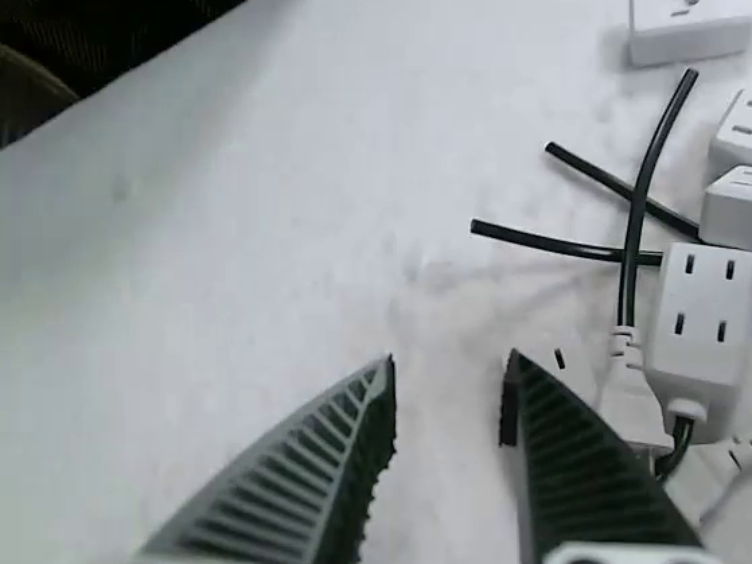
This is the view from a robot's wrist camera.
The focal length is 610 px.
[request] To set a cup down right next to the white plug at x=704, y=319, which side of the image should it go on, right or left?
[reply] Right
[request] To reach the white plug from the image centre, should the gripper move towards or away from the image's right edge?
[reply] Towards
